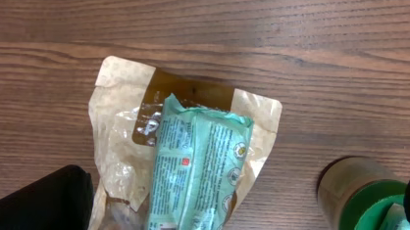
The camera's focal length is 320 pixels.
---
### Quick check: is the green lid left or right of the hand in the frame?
Right

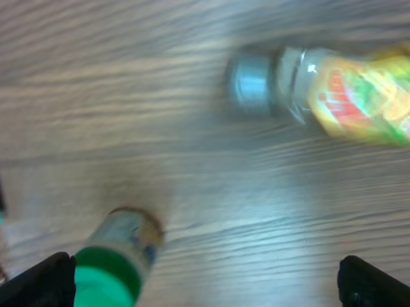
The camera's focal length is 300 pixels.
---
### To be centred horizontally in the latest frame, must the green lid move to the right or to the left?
Right

